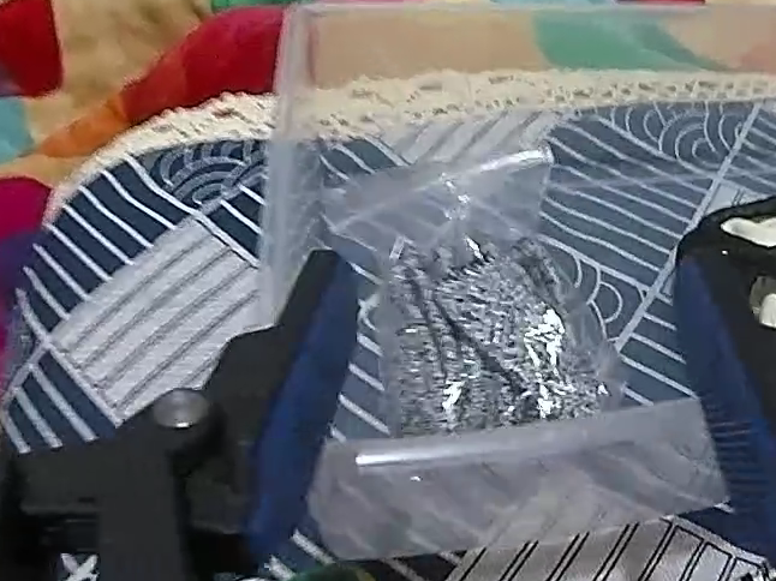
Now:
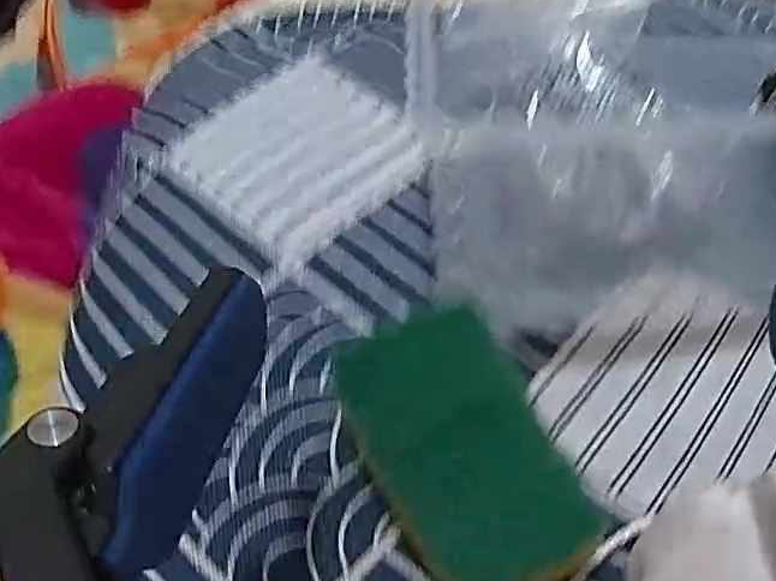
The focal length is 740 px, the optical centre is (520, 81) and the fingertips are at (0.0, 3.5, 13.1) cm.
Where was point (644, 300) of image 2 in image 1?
[539, 519]
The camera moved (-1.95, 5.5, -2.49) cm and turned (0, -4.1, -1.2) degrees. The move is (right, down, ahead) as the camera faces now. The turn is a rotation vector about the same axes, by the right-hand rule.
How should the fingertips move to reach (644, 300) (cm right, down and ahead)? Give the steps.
Same point in image 1: (539, 519)
Lens distortion: too large to triangulate
Depth ≈ 18.1 cm
Right of the camera ≈ 3.2 cm
Down from the camera ≈ 5.6 cm
From the fingertips = (right, down, depth) - fingertips = (3.2, 5.6, 18.1) - (0.0, 3.5, 13.1) = (3.2, 2.1, 5.0) cm
Between the fingers? no
